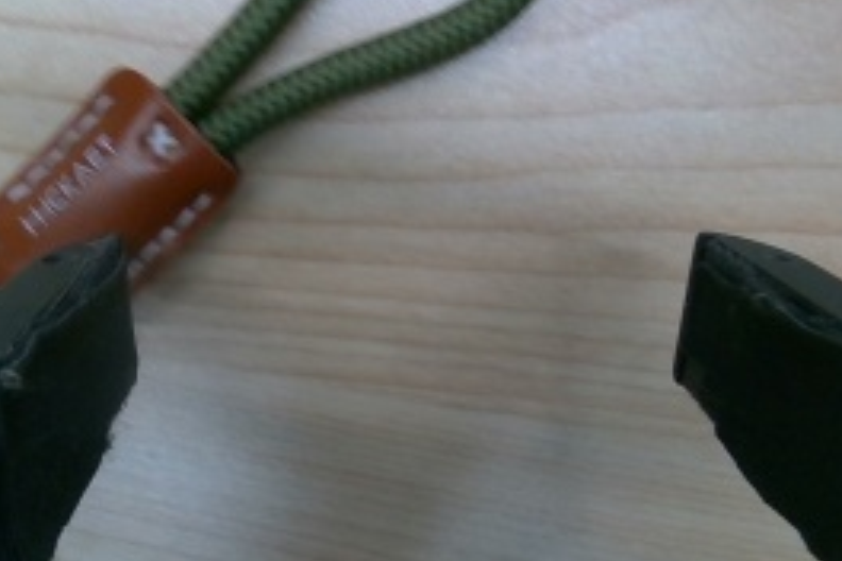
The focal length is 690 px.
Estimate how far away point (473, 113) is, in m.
0.112
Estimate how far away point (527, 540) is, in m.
0.124
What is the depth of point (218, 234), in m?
0.113
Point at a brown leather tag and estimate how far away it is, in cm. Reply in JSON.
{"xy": [110, 180], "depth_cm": 10.0}
